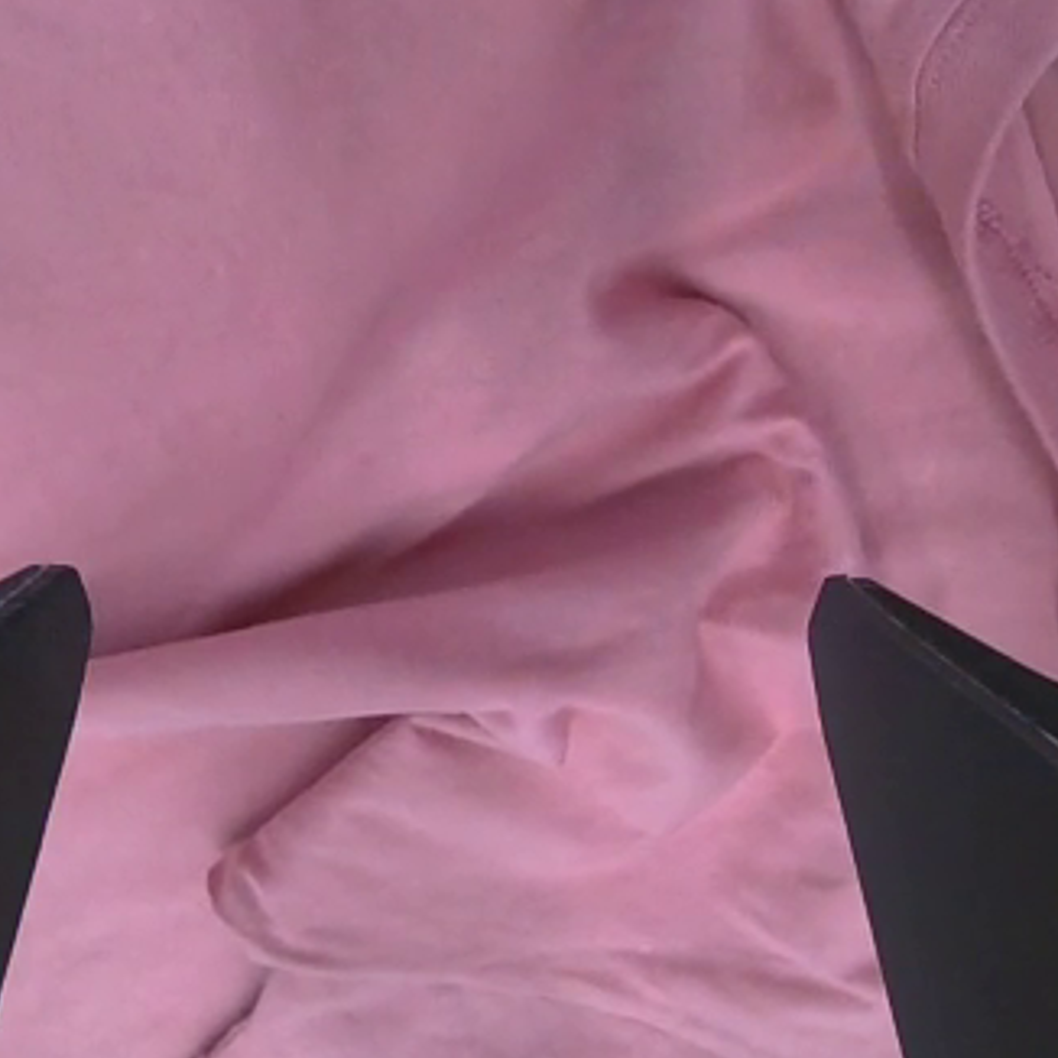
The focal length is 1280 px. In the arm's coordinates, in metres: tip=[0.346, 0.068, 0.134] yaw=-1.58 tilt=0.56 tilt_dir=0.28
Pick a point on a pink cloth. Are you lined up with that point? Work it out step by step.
Pink cloth: pixel (332, 157)
Spot straight below the gripper: (555, 342)
Gap right in the image ≈ -0.045 m
Gap up in the image ≈ 0.037 m
Image right, in the arm's axes = (cos(yaw), sin(yaw)) = (cos(-1.58), sin(-1.58)) = (-0.009, -1.000)
Image up, in the arm's axes = (-sin(yaw), cos(yaw)) = (1.000, -0.009)
Move = gap right × image right + gap up × image up = -0.045 × (-0.009, -1.000) + 0.037 × (1.000, -0.009) = (0.037, 0.045) m
Target = tip + move = (0.346, 0.068) + (0.037, 0.045) = (0.383, 0.113) m
Distance to move = √(0.037² + 0.045²) = 0.058 m
Lined up (within 0.02 m)? 0.058 ≥ 0.02, so no
